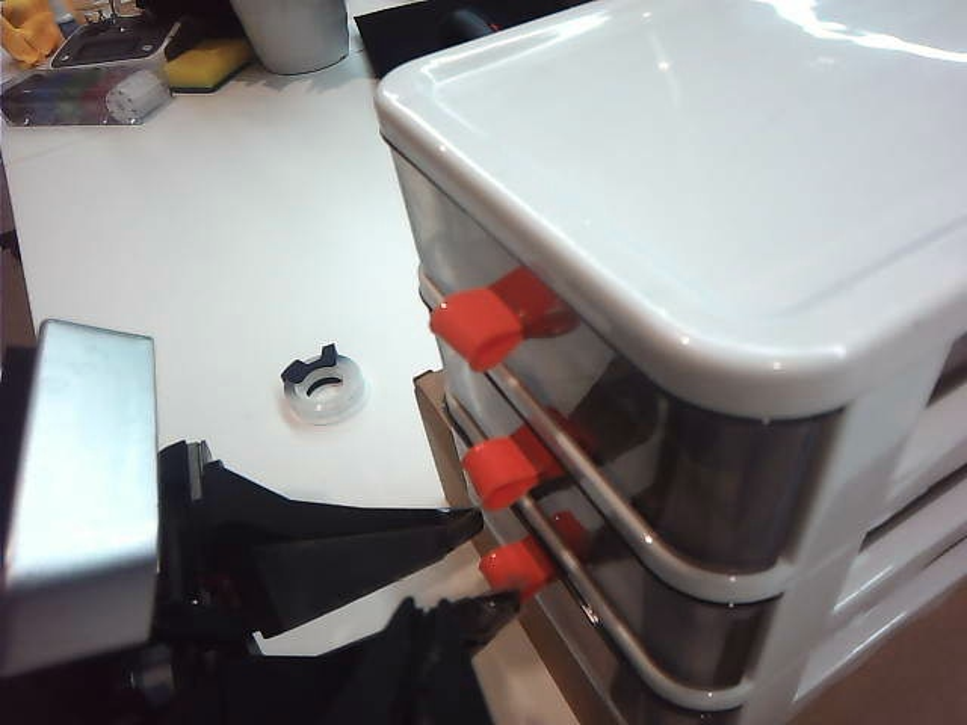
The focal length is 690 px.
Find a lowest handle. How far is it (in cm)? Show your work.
Pixel: (517, 568)
Edge pixels: (501, 545), (533, 593)
Apparent size = sqrt((533 - 501)**2 + (593 - 545)**2) = 58 px
Physical size ~ 1.6 cm
Distance from the camera = focal length * physical size / apparent size = 690 * 1.6 / 58 = 19.0 cm
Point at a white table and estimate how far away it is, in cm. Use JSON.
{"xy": [182, 243], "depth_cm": 60.0}
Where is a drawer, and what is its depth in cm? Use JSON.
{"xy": [710, 210], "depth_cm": 10.5}
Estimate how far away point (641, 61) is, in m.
0.147
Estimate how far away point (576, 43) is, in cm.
15.8
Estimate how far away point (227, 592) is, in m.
0.203
